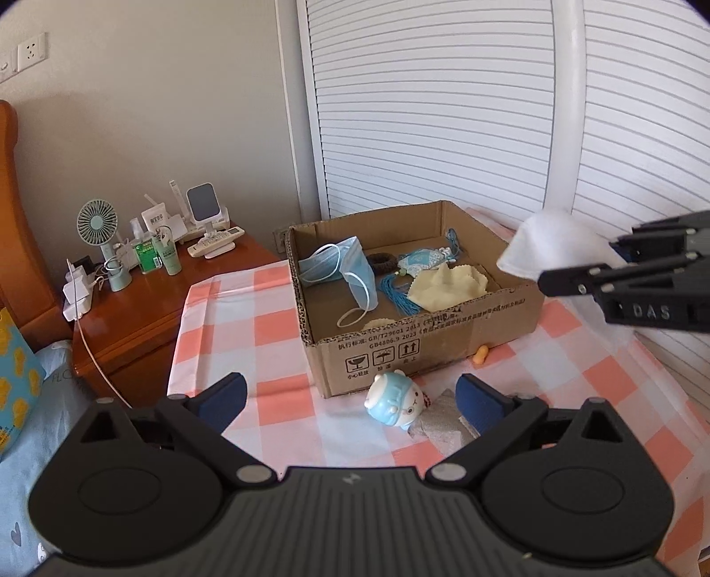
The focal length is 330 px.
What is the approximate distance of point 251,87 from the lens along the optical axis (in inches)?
31.14

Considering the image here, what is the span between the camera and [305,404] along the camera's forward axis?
0.999 ft

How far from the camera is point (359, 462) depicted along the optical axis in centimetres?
25.3

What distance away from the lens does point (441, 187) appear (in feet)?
2.212

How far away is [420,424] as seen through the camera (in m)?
0.253

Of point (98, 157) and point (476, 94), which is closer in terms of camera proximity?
point (476, 94)

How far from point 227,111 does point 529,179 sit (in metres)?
0.793

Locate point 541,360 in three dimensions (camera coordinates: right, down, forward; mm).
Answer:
(204, 69, 312)

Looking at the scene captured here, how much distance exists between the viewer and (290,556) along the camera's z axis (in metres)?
0.037

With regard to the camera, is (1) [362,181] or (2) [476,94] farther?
(1) [362,181]

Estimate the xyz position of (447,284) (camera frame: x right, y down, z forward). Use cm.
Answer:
(11.5, -1.4, 39.0)

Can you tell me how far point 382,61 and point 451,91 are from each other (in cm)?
20.3

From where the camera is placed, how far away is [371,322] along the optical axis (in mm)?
350

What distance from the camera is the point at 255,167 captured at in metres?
0.927

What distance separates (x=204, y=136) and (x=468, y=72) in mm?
696

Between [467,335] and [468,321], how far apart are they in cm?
2.0
